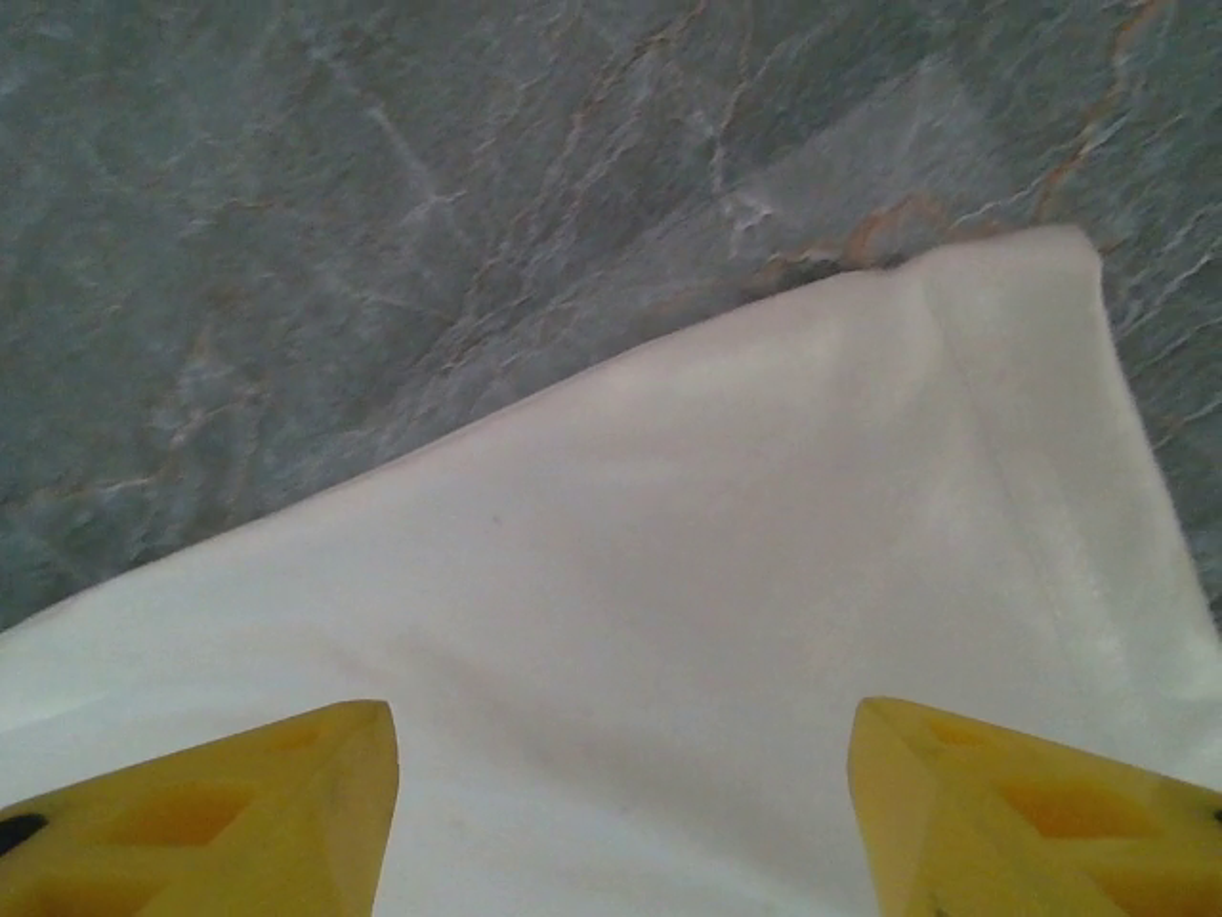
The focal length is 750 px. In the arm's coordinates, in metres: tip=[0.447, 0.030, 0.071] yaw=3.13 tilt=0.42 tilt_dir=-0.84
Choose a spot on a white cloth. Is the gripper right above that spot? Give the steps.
White cloth: pixel (625, 600)
Going straight down, the gripper lands at: (698, 599)
Offset right in the picture: about -0.015 m
Offset up in the picture: about -0.001 m
Picture right, in the arm's axes = (cos(yaw), sin(yaw)) = (cos(3.13), sin(3.13)) = (-1.000, 0.012)
Picture up, in the arm's axes = (-sin(yaw), cos(yaw)) = (-0.012, -1.000)
Move = offset right * picture right + offset up * picture up = -0.015 * (-1.000, 0.012) + (-0.001) * (-0.012, -1.000) = (0.015, 0.001) m
Goal = tip + move = (0.447, 0.030) + (0.015, 0.001) = (0.462, 0.031) m
Length of the move = sqrt(0.015^2 + 0.001^2) = 0.015 m
Lined up (within 0.02 m)? 0.015 < 0.02, so yes
